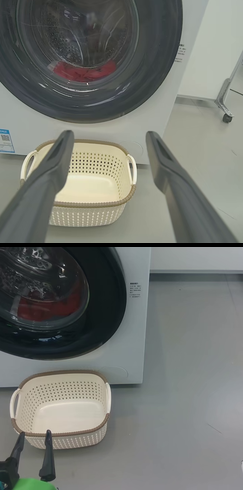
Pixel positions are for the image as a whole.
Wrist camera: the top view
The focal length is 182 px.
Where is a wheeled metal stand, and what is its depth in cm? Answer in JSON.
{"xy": [225, 117], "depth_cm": 115.1}
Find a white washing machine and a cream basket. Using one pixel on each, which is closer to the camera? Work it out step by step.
White washing machine: at (174, 82), depth ≈ 51.4 cm
Cream basket: at (94, 213), depth ≈ 43.8 cm
Depths: 43.8 < 51.4
Closer: cream basket
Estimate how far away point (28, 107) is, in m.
0.546
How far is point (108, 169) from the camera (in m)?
0.645
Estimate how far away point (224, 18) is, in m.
0.952
